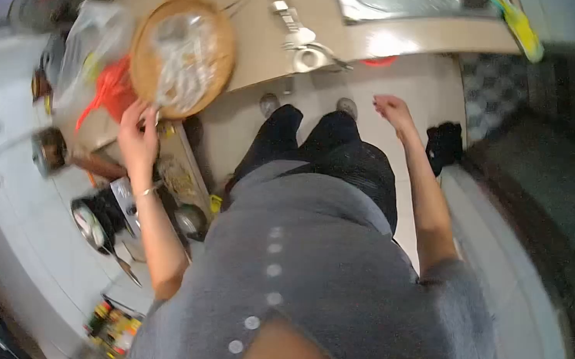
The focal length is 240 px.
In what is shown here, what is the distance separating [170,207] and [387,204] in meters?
1.17

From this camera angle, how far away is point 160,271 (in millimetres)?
354

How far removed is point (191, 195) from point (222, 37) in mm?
984

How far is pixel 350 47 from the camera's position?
36.8cm

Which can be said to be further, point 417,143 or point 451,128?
point 451,128

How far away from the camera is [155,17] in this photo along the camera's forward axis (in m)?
0.36

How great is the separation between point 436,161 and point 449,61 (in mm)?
561

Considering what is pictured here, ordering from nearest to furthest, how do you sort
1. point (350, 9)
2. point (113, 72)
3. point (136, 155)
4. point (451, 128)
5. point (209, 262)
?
point (209, 262) < point (136, 155) < point (350, 9) < point (113, 72) < point (451, 128)

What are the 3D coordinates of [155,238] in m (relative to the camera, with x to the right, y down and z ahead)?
(-0.226, 0.103, 0.357)

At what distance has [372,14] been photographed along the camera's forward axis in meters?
0.38

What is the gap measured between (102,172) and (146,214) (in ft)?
2.12

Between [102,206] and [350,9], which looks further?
[102,206]

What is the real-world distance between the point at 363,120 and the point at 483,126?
0.77m

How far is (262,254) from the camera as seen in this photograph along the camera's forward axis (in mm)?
210

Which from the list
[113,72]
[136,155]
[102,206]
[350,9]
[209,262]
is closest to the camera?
[209,262]

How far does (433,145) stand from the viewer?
1.11 m

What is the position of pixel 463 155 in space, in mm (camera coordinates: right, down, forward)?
(1009, -133, 1077)

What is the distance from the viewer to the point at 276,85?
1.18 m

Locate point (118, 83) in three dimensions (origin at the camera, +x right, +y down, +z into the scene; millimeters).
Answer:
(-427, -248, 454)

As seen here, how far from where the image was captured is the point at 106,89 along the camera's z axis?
0.42m

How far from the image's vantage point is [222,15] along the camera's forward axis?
0.38 metres

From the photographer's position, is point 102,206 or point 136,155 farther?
point 102,206

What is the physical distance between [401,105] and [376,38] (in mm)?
185
